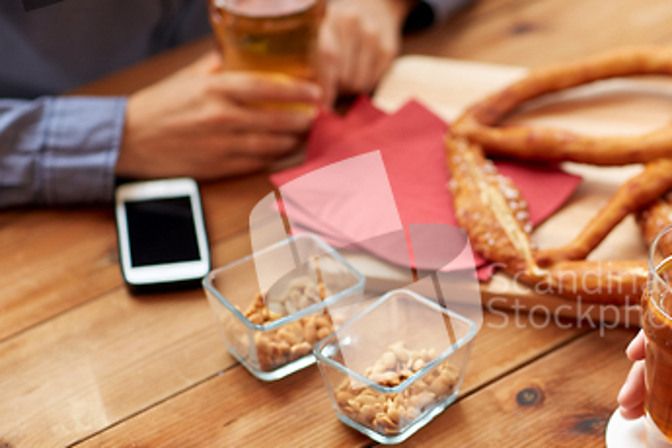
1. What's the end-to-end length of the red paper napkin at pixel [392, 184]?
About 9.4 inches
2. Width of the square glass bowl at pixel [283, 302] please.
About 3.3 inches
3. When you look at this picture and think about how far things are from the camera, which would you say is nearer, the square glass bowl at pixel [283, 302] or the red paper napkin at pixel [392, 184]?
The square glass bowl
